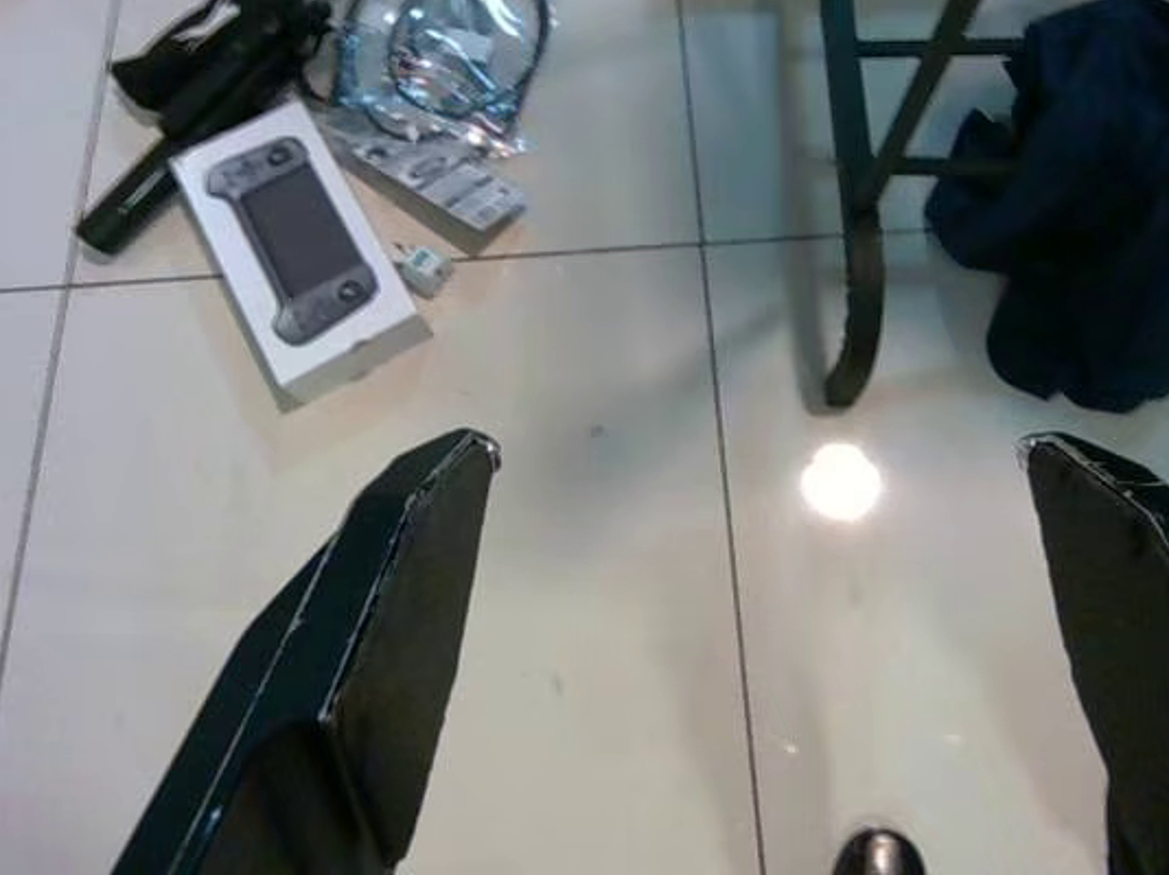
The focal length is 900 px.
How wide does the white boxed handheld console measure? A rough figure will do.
About 0.12 m.
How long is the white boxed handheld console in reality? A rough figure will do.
About 0.24 m, I think.
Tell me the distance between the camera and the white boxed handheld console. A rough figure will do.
That's 0.73 m.
